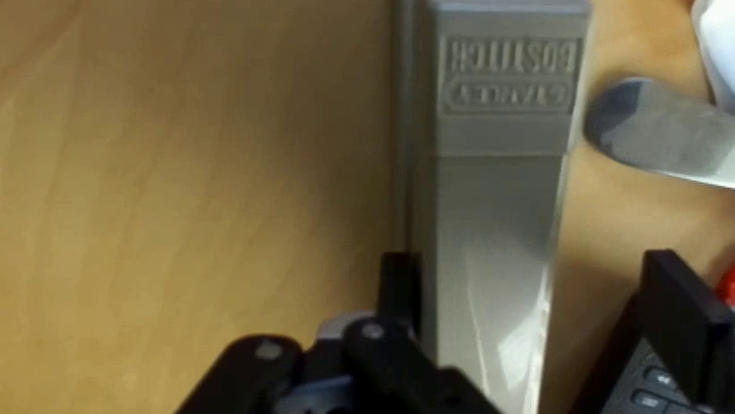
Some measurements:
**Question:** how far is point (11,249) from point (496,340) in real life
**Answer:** 13.7 cm.

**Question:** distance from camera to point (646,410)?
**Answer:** 18.0 cm.

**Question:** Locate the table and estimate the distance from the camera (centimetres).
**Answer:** (104,193), 18.8 cm

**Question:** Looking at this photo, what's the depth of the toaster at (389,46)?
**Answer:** Not in frame.

